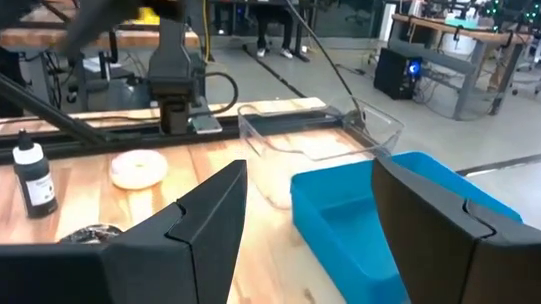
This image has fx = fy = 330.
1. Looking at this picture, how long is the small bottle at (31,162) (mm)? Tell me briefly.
Around 113mm long.
